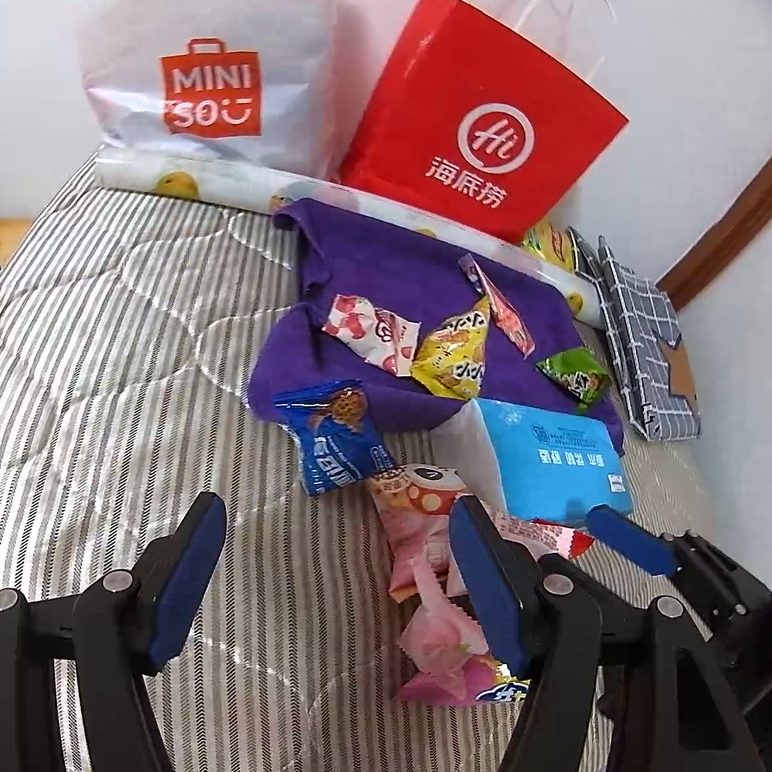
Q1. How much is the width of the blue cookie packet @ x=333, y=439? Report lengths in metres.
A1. 0.045 metres

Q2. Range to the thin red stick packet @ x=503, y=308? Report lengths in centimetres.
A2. 39.7 centimetres

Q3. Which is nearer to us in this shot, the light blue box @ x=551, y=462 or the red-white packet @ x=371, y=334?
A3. the light blue box

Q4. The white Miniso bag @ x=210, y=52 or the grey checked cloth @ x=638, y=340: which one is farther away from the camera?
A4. the grey checked cloth

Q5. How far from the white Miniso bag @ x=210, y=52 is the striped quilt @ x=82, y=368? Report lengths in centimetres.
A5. 26.9 centimetres

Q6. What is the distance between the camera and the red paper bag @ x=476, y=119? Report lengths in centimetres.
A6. 33.2 centimetres

